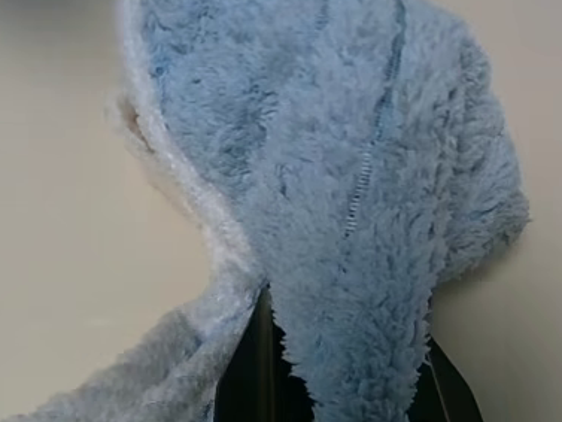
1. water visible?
no
2. Point to the cloth, then give the depth in inches. Answer can't see it if you can't see it.
[330, 197], 4.3 inches
3. distance the point at [240, 9] and the point at [374, 206]
around 2.4 inches
